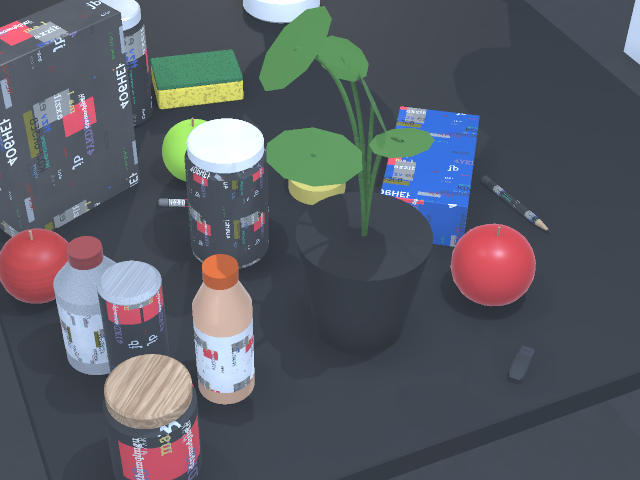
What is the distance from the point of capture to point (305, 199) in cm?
117.6

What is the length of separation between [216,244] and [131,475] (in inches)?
11.02

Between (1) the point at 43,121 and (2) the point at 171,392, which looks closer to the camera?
(2) the point at 171,392

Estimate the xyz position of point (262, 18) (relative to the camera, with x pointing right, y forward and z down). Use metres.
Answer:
(-0.079, 1.477, -0.304)

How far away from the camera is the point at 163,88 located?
1293mm

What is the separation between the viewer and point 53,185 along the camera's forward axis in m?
1.106

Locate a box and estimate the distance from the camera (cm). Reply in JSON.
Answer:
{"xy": [436, 171], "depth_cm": 113.6}

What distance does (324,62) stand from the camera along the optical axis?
0.864 meters

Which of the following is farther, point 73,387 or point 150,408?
point 73,387

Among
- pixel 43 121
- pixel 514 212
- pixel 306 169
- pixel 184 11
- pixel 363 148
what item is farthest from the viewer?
pixel 184 11

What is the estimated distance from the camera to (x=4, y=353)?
1.969 m

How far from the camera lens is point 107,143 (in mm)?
1137

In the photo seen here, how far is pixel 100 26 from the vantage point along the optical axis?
3.460 feet

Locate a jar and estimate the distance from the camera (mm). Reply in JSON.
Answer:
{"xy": [227, 191], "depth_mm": 1022}

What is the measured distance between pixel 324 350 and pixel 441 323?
120mm

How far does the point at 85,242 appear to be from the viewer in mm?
930

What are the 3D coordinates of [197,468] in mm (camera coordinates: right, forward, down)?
(-101, 890, 189)

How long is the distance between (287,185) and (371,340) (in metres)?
0.274

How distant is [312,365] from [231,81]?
1.478 ft
